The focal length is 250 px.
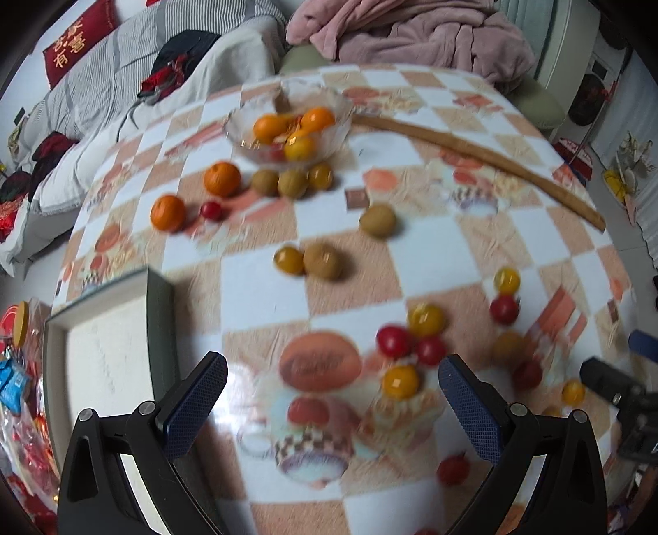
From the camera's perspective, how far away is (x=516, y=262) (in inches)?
6.92

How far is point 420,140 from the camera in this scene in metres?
0.239

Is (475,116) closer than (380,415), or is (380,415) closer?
(380,415)

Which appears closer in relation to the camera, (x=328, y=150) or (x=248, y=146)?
(x=248, y=146)

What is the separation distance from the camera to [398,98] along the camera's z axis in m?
0.280

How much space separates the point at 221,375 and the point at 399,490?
0.440ft

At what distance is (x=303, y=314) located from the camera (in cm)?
17.3

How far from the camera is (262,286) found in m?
0.184

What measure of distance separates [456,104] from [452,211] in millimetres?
228

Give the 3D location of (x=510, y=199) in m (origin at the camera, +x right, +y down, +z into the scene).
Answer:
(0.183, -0.083, 0.202)

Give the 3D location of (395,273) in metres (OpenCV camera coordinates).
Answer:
(0.047, -0.005, 0.180)

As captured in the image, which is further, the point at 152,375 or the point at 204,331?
the point at 204,331

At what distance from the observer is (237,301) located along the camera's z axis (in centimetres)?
18.0

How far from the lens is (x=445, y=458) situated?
0.125 m

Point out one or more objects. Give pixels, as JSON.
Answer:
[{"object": "framed tray", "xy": [103, 350]}]

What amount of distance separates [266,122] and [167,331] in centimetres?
21.9

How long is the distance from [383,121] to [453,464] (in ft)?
1.070

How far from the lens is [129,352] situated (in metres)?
0.163
